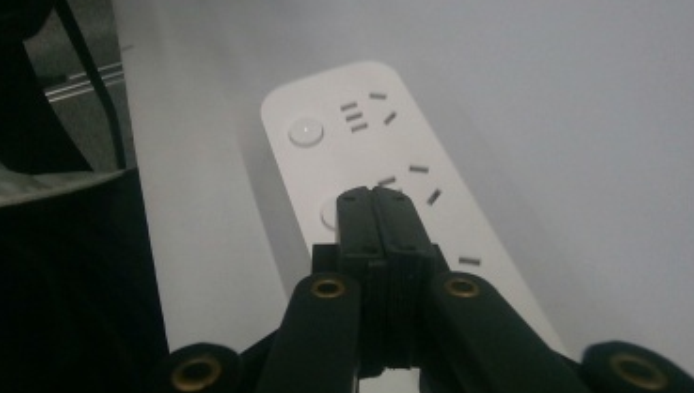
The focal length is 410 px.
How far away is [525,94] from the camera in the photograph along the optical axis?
229 millimetres

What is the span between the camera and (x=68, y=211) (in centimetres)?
26.7

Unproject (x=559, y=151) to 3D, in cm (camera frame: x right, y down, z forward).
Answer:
(10.6, -2.3, 21.0)

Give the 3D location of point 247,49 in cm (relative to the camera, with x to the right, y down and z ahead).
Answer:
(-6.2, -9.1, 25.0)

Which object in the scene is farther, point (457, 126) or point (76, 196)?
point (76, 196)

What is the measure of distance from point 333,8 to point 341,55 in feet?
0.145

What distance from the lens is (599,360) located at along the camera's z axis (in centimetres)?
5.7

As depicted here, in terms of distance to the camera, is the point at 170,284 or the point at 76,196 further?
the point at 76,196

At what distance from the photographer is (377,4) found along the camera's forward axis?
0.268 metres

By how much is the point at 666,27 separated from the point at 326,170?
23.3 centimetres

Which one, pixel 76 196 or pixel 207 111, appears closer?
pixel 207 111

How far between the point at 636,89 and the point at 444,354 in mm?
231

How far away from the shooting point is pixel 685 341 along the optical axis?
16.6 cm

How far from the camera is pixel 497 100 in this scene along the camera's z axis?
0.227m

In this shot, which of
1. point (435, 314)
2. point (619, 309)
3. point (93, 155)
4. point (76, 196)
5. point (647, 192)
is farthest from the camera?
point (93, 155)

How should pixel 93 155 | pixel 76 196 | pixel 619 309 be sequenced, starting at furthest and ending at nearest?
pixel 93 155, pixel 76 196, pixel 619 309

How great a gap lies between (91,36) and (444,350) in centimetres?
144.6

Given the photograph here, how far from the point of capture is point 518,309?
0.465 ft

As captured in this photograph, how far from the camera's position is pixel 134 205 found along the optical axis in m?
0.303

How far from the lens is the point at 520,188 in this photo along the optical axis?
0.200m

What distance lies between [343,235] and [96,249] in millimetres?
236

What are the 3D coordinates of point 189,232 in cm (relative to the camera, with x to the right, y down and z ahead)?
(-7.6, 1.7, 19.2)

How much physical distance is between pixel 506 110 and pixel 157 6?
0.238 meters
